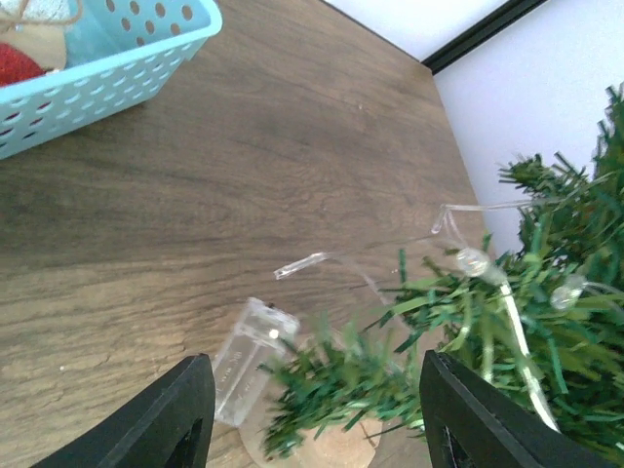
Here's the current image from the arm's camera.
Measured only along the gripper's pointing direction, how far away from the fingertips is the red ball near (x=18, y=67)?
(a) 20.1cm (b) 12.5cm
b
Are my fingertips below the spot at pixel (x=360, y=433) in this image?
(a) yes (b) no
b
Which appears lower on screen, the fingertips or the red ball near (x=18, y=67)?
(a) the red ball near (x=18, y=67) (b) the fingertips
b
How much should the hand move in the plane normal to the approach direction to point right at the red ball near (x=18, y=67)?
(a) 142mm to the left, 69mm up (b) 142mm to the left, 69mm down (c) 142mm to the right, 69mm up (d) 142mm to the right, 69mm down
a
